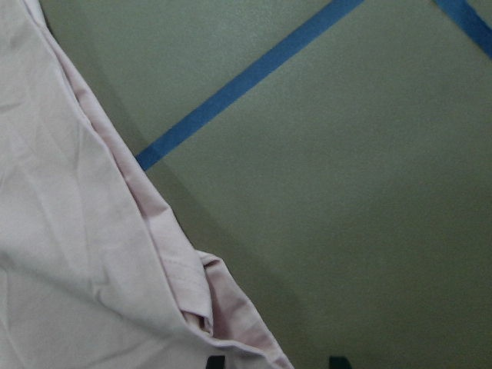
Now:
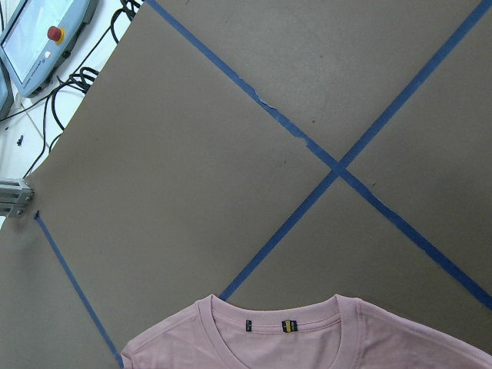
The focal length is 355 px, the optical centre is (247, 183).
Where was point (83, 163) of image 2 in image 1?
out of view
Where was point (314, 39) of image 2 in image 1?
out of view
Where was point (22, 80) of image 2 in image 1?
out of view
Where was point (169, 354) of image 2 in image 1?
out of view
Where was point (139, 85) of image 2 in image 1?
out of view
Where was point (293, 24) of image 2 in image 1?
out of view
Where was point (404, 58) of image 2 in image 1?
out of view
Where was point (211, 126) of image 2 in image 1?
out of view
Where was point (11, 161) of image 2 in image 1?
out of view
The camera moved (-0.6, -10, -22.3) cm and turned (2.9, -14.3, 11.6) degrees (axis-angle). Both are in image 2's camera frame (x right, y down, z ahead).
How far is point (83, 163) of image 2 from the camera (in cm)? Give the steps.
In image 1: out of view, so can't triangulate
Depth by eye ≈ 57.5 cm
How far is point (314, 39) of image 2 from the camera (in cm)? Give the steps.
In image 1: out of view, so can't triangulate
Depth by eye ≈ 40.5 cm
